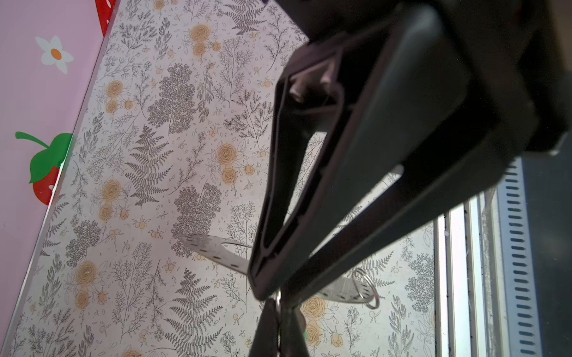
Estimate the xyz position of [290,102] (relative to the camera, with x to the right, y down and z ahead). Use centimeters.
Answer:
(0.2, -2.8, 8.6)

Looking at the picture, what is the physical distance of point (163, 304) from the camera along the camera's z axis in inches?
13.75

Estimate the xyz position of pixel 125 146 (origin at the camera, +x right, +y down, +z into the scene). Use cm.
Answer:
(-32.9, -6.1, 42.9)

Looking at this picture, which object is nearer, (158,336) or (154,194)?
(158,336)

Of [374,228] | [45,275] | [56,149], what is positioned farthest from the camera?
[56,149]

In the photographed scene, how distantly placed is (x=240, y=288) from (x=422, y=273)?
0.961ft

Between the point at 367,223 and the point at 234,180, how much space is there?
35.0 cm

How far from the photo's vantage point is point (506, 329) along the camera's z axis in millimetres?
306

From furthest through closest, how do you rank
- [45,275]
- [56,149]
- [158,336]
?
[56,149], [45,275], [158,336]

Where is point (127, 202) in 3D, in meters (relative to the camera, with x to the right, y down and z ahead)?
(-0.306, 0.044, 0.399)

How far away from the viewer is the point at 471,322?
1.023ft

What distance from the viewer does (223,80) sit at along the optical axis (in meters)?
0.447

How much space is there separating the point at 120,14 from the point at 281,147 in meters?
0.688

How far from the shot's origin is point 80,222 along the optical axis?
1.302 feet

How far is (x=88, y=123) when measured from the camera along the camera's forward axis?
0.449 m

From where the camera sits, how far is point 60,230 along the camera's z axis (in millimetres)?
396

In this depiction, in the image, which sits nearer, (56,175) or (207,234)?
(207,234)

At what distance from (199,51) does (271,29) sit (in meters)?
0.162

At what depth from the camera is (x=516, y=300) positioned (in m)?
0.314

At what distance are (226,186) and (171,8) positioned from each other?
1.428 ft

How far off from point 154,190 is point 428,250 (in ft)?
1.612

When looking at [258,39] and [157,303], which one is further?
[258,39]

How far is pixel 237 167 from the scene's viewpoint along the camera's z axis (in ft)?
1.307
